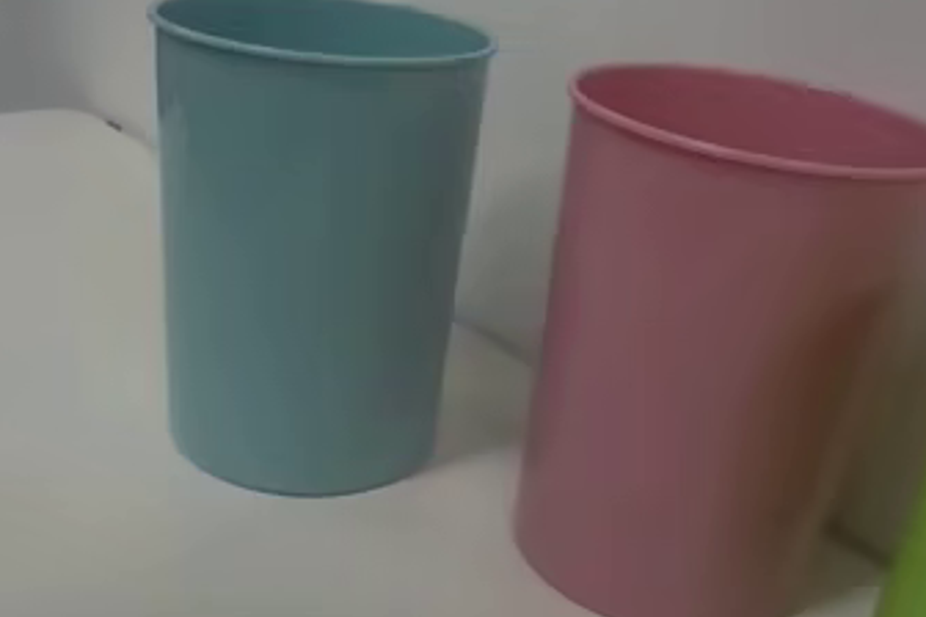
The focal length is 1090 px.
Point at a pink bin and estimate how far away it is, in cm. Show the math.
Pixel: (715, 309)
Opposite edges: (548, 329), (863, 377)
Size in pixels = √((863 - 548)² + (377 - 329)²) = 319 px
Actual size ≈ 13.2 cm
Distance from the camera = focal length · actual size / size in pixels = 1090 · 13.2 / 319 = 45.1 cm
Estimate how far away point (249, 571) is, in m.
0.493
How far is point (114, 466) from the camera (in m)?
0.554
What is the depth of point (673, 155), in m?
0.393
